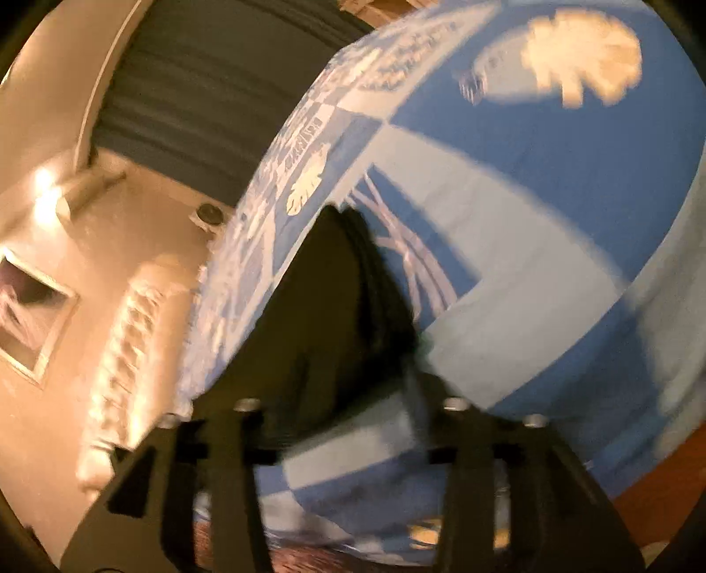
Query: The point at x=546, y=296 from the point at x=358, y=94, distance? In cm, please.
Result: 41.6 cm
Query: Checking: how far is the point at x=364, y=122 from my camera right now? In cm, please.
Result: 27.9 cm
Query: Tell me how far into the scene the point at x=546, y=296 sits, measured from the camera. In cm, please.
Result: 7.8 cm
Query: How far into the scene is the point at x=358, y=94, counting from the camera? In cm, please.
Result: 35.3 cm
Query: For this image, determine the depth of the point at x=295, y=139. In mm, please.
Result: 655 mm
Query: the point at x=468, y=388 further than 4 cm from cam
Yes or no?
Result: Yes
